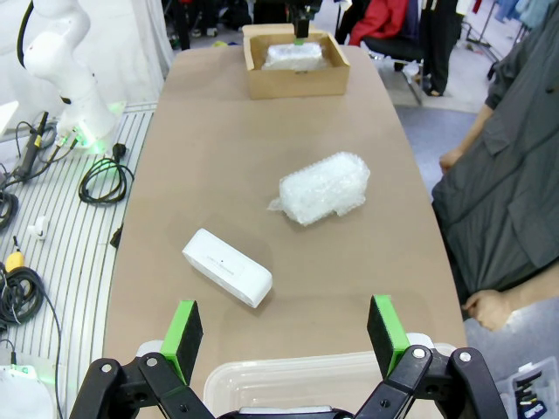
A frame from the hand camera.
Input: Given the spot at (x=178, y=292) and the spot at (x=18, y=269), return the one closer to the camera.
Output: That's the spot at (x=178, y=292).
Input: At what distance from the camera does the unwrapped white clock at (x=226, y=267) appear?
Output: I'd say 17.3 in.
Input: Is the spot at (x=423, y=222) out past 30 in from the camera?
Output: No
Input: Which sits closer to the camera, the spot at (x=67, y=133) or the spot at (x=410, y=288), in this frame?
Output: The spot at (x=410, y=288) is closer to the camera.
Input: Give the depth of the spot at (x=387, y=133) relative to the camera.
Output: That's 27.2 in.
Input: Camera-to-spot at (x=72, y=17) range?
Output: 20.7 in.
